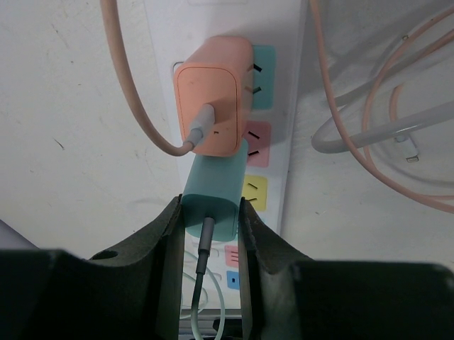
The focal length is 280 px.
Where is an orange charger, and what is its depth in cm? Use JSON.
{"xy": [216, 76], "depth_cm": 10.4}
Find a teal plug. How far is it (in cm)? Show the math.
Position in the image: (211, 194)
Edge pixels: (187, 184), (241, 191)
Span in pixels = √((241 − 187)² + (191 − 184)²) = 54 px
Actual span ≈ 2.6 cm
Depth = focal length × actual span / span in pixels = 280 × 2.6 / 54 = 13.5 cm
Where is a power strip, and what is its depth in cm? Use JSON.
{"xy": [272, 24], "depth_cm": 12.7}
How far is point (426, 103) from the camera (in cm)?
16.1
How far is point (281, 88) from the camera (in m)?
0.14
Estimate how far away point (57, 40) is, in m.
0.19
